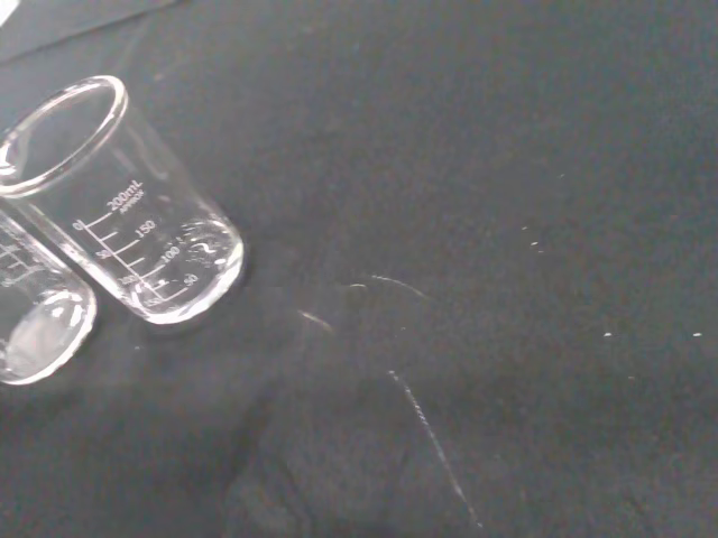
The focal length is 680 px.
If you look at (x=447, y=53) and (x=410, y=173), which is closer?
(x=410, y=173)

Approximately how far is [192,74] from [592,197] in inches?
12.15

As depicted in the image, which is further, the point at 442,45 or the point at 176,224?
the point at 442,45

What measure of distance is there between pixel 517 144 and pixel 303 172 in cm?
11.2

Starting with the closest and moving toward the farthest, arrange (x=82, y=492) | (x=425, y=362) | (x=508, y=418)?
(x=508, y=418) < (x=425, y=362) < (x=82, y=492)

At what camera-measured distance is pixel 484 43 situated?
14.31 inches

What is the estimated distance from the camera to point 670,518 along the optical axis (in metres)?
0.192

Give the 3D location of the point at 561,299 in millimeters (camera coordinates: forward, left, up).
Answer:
(249, -72, -11)

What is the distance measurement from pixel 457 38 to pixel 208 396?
231 millimetres

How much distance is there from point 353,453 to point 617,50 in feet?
0.718

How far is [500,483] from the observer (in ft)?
0.712

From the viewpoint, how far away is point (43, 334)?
358 millimetres

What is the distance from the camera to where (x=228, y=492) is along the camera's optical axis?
10.07 inches

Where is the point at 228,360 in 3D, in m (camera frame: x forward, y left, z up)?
(0.297, 0.058, -0.039)

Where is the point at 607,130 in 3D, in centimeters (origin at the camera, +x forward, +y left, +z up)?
(29.1, -10.3, 5.9)

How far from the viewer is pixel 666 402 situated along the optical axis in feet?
0.696

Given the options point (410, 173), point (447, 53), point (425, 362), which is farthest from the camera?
point (447, 53)

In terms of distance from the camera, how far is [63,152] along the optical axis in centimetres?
30.2

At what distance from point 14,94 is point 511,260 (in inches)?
19.30

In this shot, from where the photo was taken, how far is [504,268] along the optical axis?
0.879 ft

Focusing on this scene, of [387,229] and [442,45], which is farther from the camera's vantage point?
[442,45]

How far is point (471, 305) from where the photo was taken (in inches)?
10.37
